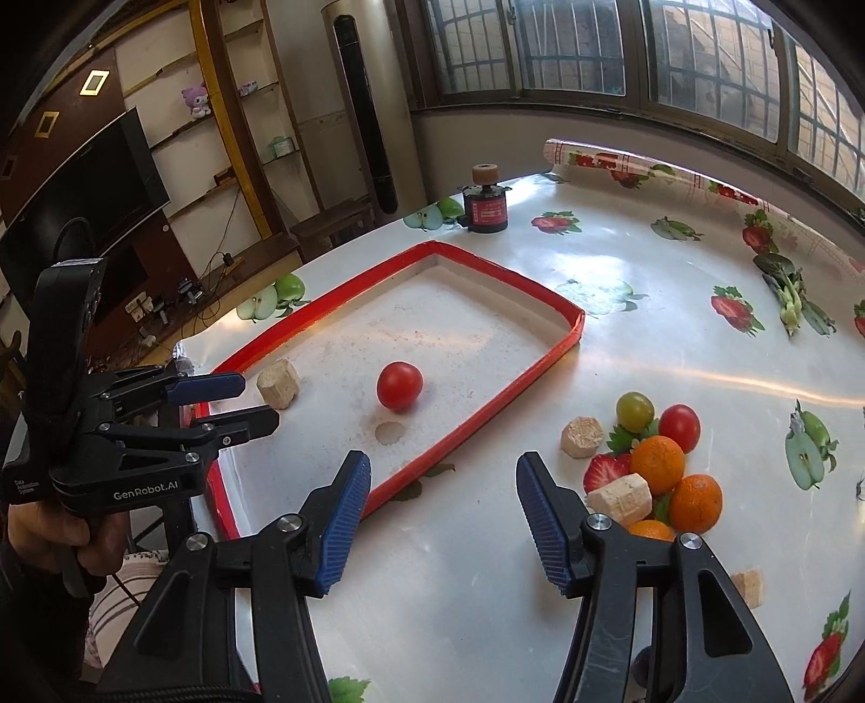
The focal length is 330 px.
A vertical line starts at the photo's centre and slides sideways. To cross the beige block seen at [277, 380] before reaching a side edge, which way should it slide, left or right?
Left
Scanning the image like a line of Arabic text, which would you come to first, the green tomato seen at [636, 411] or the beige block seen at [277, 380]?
The green tomato
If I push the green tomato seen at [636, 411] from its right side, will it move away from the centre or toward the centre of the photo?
Toward the centre
